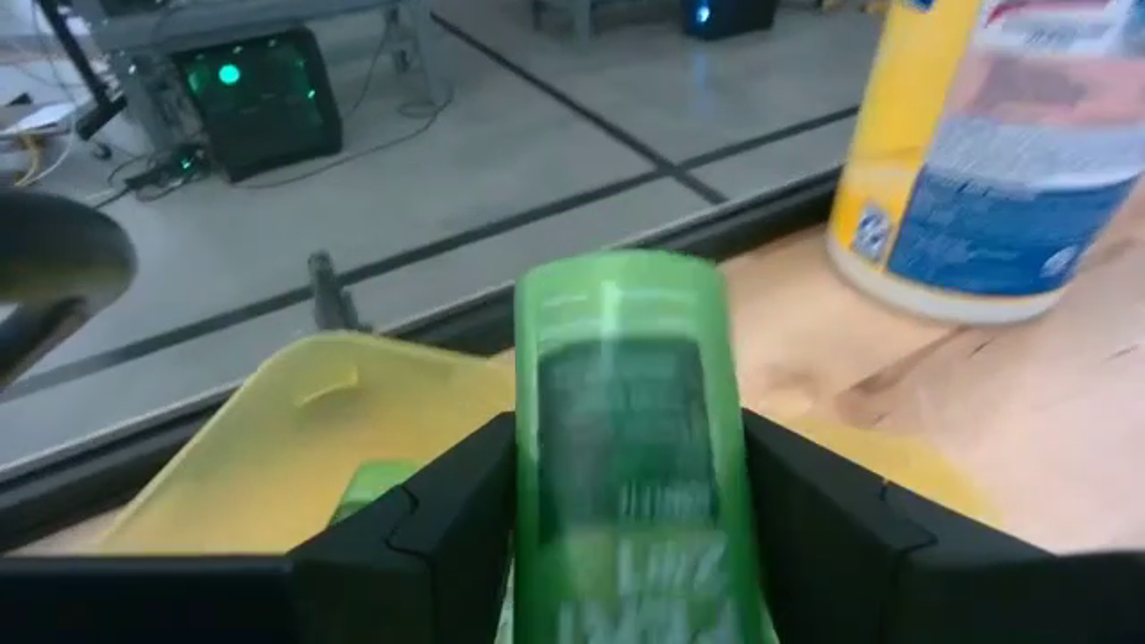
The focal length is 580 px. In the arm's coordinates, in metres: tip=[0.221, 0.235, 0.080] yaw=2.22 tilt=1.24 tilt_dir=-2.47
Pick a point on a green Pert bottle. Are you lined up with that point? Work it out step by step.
Green Pert bottle: at (637, 564)
Where the gripper would land if lowered straight down: (630, 428)
Error right in the picture ≈ -0.001 m
Error up in the picture ≈ -0.033 m
Picture right, in the arm's axes = (cos(yaw), sin(yaw)) = (cos(2.22), sin(2.22)) = (-0.605, 0.797)
Picture up, in the arm's axes = (-sin(yaw), cos(yaw)) = (-0.797, -0.605)
Move = error right × picture right + error up × picture up = -0.001 × (-0.605, 0.797) + (-0.033) × (-0.797, -0.605) = (0.027, 0.019) m
Target = tip + move = (0.221, 0.235) + (0.027, 0.019) = (0.248, 0.254) m
Length of the move = √(0.027² + 0.019²) = 0.033 m
Lined up (within 0.02 m)? 0.033 ≥ 0.02, so no
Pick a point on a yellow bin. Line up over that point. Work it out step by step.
Yellow bin: at (355, 399)
Where the gripper would land if lowered straight down: (630, 428)
Error right in the picture ≈ -0.083 m
Error up in the picture ≈ 0.054 m
Picture right, in the arm's axes = (cos(yaw), sin(yaw)) = (cos(2.22), sin(2.22)) = (-0.605, 0.797)
Picture up, in the arm's axes = (-sin(yaw), cos(yaw)) = (-0.797, -0.605)
Move = error right × picture right + error up × picture up = -0.083 × (-0.605, 0.797) + 0.054 × (-0.797, -0.605) = (0.007, -0.099) m
Target = tip + move = (0.221, 0.235) + (0.007, -0.099) = (0.228, 0.136) m
Length of the move = √(0.007² + (-0.099)²) = 0.099 m
Lined up before the move (within 0.02 m)? 0.099 ≥ 0.02, so no
